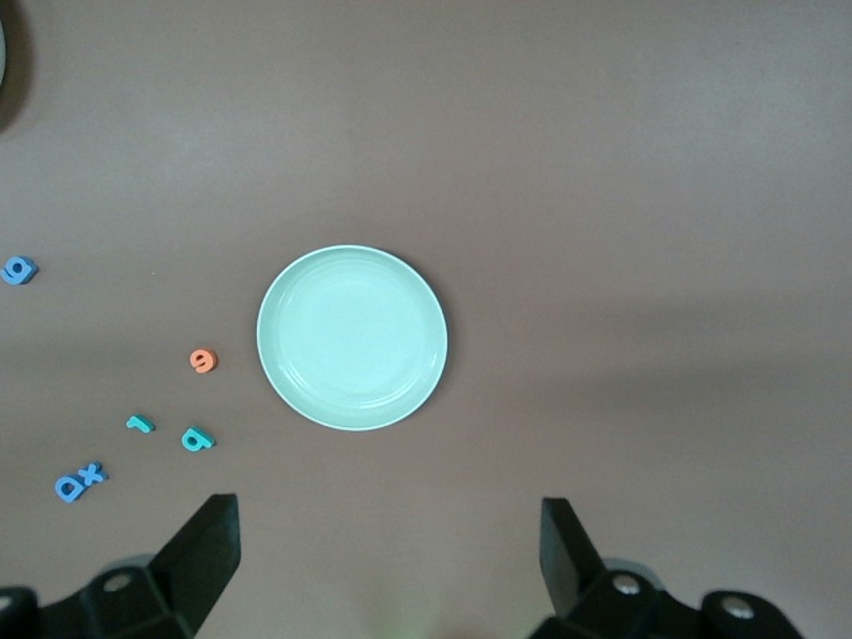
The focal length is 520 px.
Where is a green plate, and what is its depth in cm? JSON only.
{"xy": [353, 337], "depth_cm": 55.4}
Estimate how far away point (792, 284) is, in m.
0.532
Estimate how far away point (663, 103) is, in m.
0.498
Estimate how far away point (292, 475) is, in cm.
60.0
